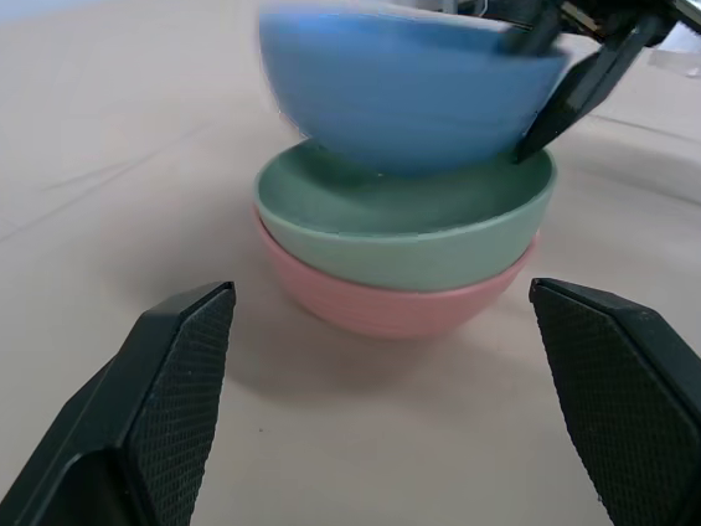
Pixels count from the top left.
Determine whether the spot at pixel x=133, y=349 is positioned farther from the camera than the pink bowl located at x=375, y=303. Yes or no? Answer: No
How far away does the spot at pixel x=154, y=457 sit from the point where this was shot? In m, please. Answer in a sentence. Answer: The distance between the lens and the spot at pixel x=154, y=457 is 0.062m.
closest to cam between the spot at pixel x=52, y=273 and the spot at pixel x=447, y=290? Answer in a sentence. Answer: In the depth comparison of the spot at pixel x=52, y=273 and the spot at pixel x=447, y=290, the closer one is the spot at pixel x=447, y=290.
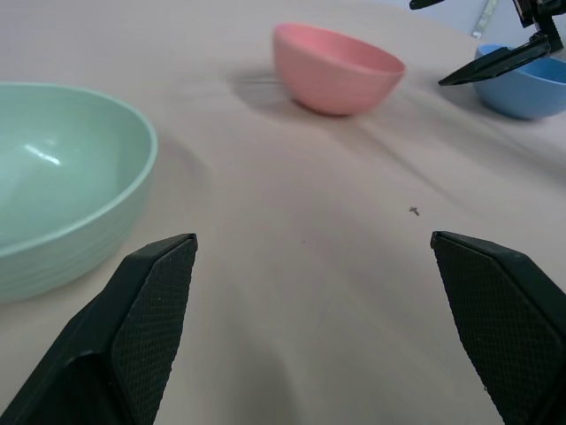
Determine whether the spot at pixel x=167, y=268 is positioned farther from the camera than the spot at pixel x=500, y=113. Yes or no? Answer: No
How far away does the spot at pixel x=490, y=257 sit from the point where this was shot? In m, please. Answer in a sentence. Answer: The distance between the lens and the spot at pixel x=490, y=257 is 0.076m.
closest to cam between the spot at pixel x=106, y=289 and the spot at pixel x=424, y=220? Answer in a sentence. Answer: In the depth comparison of the spot at pixel x=106, y=289 and the spot at pixel x=424, y=220, the closer one is the spot at pixel x=106, y=289.
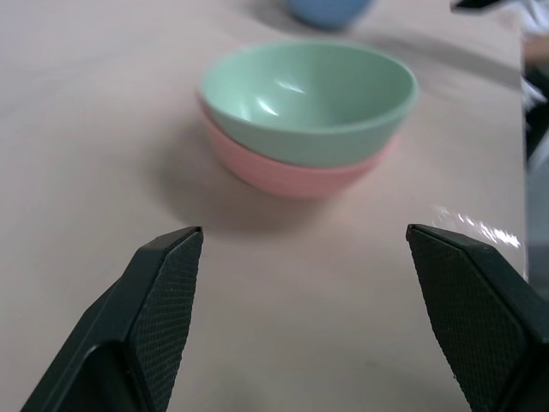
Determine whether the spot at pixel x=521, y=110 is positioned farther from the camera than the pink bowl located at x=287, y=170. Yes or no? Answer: Yes
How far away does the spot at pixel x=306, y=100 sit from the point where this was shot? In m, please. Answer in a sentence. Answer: The distance between the lens and the spot at pixel x=306, y=100 is 0.272m.
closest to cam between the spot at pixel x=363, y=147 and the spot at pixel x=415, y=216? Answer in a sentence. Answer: In the depth comparison of the spot at pixel x=363, y=147 and the spot at pixel x=415, y=216, the closer one is the spot at pixel x=363, y=147.
